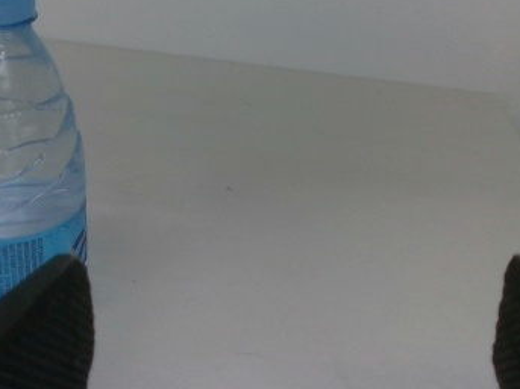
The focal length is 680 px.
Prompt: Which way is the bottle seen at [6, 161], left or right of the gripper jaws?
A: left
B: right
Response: A

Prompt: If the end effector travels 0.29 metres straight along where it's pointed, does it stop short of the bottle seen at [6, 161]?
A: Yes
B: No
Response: B

